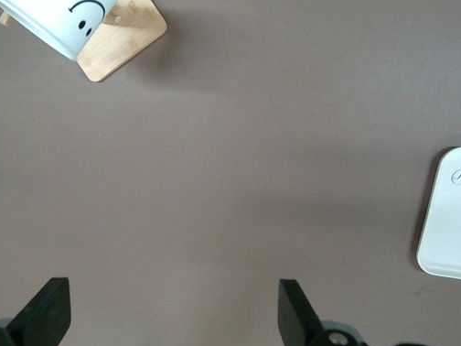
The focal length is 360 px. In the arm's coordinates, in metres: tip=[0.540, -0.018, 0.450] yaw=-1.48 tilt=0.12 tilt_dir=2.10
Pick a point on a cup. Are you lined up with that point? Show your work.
Cup: at (62, 6)
Going straight down, the gripper lands at: (219, 163)
Offset right in the image ~ -0.121 m
Offset up in the image ~ 0.181 m
Image right, in the arm's axes = (cos(yaw), sin(yaw)) = (cos(-1.48), sin(-1.48)) = (0.091, -0.996)
Image up, in the arm's axes = (-sin(yaw), cos(yaw)) = (0.996, 0.091)
Move = offset right * image right + offset up * image up = -0.121 * (0.091, -0.996) + 0.181 * (0.996, 0.091) = (0.169, 0.137) m
Goal = tip + move = (0.540, -0.018) + (0.169, 0.137) = (0.709, 0.119) m
Distance to move = sqrt(0.169**2 + 0.137**2) = 0.218 m
Lined up (within 0.02 m)? 0.218 >= 0.02, so no
